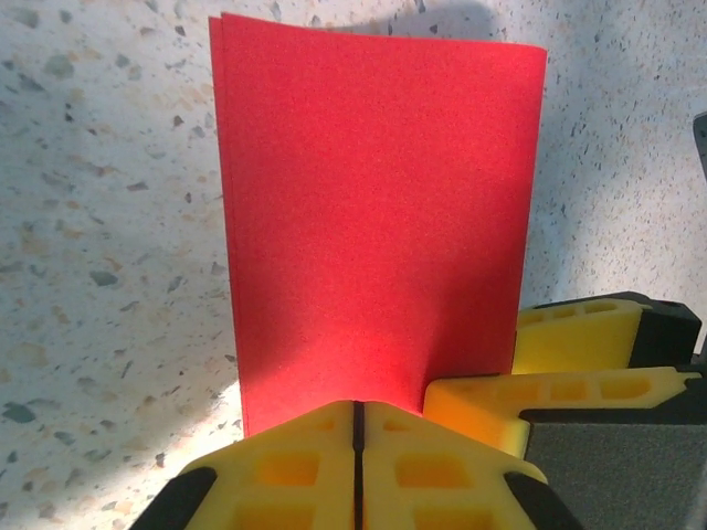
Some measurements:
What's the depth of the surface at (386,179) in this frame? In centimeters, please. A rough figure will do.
11 cm

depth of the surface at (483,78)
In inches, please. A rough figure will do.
4 in

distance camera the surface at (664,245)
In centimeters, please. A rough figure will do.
29 cm

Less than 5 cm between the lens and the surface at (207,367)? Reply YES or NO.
NO

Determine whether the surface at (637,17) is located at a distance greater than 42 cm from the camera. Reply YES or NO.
NO

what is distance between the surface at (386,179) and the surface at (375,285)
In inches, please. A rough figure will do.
1 in

